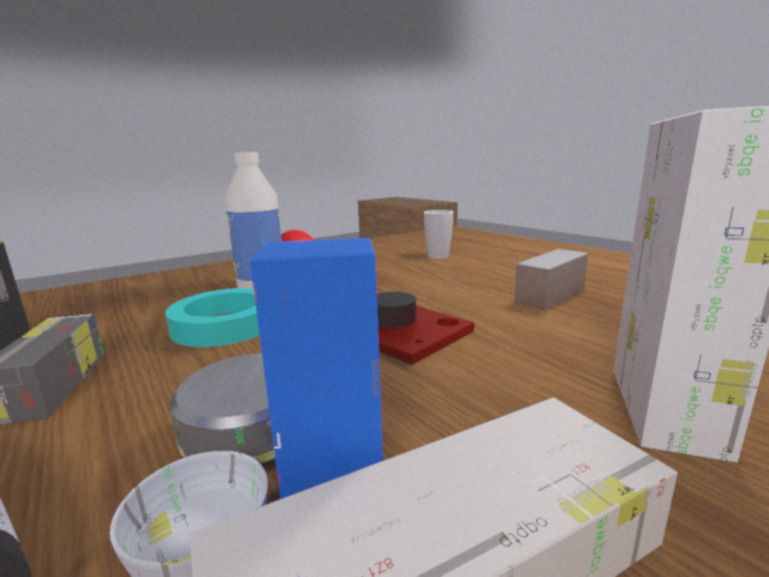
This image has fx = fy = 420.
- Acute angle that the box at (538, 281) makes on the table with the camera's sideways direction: 43 deg
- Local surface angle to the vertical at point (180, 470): 8 deg
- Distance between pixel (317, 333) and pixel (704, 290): 0.193 m
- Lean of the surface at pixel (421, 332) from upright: 90 deg
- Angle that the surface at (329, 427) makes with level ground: 90 deg
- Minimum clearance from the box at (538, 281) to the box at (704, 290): 0.139 m
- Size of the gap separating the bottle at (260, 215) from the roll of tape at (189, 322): 0.061 m
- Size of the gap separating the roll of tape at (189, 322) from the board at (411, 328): 0.050 m
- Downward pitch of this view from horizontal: 17 deg
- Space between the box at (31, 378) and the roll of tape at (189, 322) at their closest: 0.056 m
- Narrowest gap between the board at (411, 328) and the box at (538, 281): 0.102 m
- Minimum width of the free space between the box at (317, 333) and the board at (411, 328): 0.123 m
